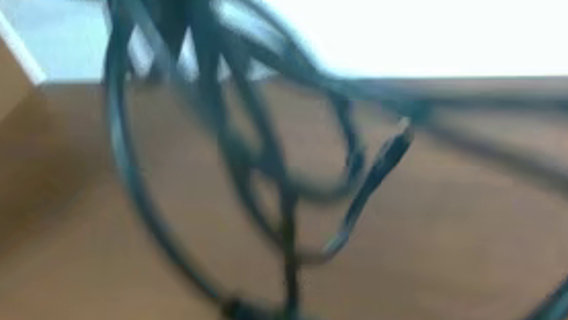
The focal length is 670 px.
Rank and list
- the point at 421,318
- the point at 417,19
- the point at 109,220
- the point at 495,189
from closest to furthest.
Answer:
the point at 421,318
the point at 495,189
the point at 417,19
the point at 109,220

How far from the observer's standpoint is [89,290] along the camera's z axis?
668mm

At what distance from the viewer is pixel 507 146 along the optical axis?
1.992 feet

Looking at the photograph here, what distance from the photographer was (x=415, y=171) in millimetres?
627

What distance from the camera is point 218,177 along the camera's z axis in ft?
2.390

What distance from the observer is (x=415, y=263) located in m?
0.549

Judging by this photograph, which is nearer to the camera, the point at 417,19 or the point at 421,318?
the point at 421,318

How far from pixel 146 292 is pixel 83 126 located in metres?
0.389

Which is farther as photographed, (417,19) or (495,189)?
(417,19)

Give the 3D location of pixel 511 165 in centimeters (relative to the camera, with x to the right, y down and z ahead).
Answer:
(19.1, 0.4, 58.9)

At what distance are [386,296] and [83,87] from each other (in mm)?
684

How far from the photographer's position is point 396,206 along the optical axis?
60.2 centimetres

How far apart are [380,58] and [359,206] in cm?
20.5

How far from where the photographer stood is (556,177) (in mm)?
562

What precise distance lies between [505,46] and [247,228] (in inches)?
12.04

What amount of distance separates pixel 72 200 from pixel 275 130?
270mm

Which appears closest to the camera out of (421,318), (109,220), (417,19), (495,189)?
(421,318)

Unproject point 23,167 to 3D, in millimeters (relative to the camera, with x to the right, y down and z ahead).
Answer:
(-371, 10, 914)

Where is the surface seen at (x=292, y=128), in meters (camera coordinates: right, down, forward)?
(0.007, -0.036, 0.747)

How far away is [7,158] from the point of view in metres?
0.953

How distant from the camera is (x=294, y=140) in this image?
2.391 ft

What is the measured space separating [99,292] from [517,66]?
1.543 feet

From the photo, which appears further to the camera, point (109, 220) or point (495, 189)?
point (109, 220)
